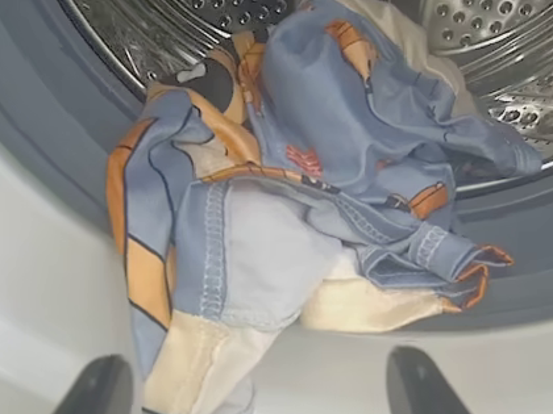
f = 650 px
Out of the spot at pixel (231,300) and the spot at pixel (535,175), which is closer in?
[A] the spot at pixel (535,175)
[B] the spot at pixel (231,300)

B

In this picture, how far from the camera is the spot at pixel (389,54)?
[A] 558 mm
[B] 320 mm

B

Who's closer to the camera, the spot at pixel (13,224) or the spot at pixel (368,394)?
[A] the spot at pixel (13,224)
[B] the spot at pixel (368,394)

A

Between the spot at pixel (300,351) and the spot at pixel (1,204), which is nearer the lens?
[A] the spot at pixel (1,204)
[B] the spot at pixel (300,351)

A

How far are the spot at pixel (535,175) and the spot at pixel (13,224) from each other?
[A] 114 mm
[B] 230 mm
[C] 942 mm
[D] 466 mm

B

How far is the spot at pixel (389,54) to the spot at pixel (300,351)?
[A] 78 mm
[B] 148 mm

B

